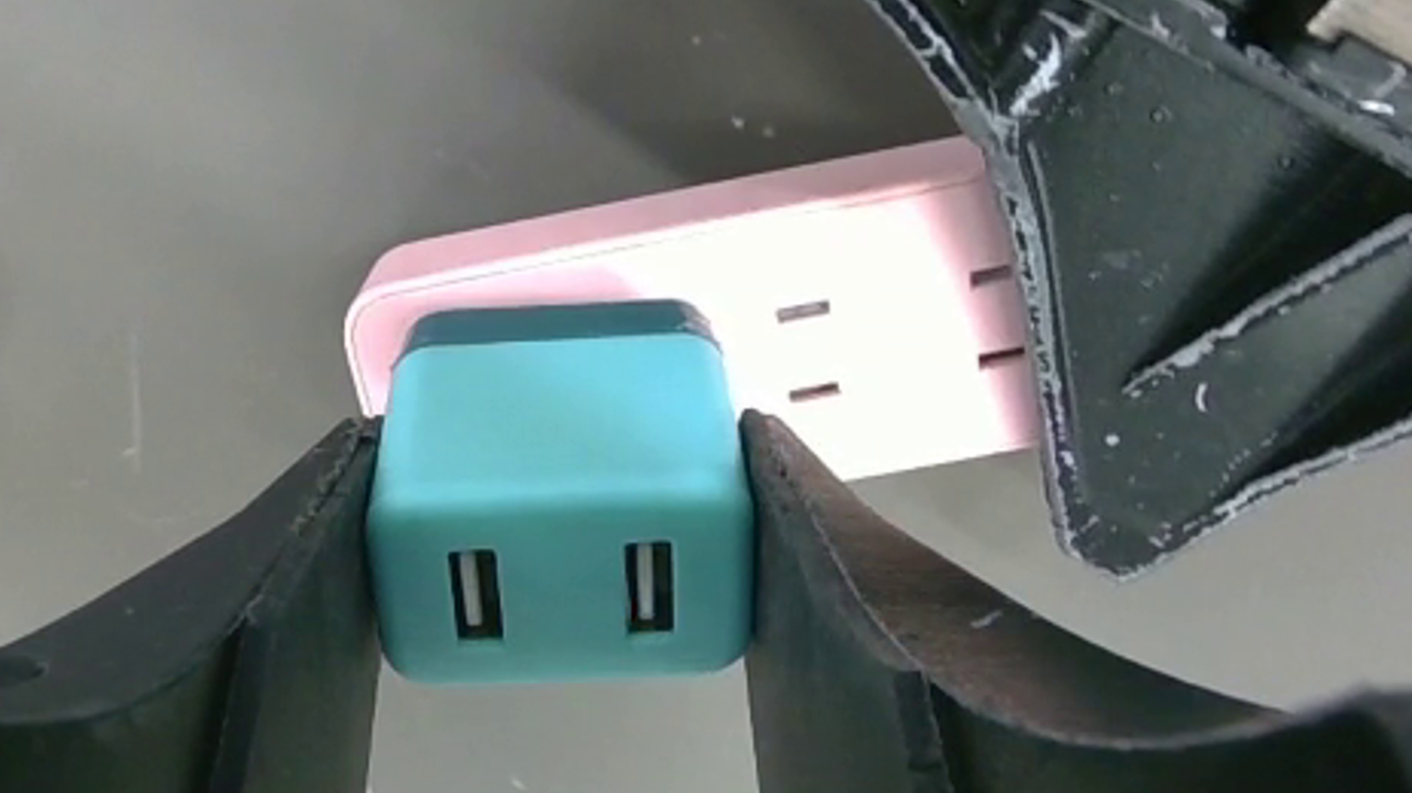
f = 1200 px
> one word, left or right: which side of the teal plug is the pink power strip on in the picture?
right
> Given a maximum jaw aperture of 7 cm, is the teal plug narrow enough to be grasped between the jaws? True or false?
true
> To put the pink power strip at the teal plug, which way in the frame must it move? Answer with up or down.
down
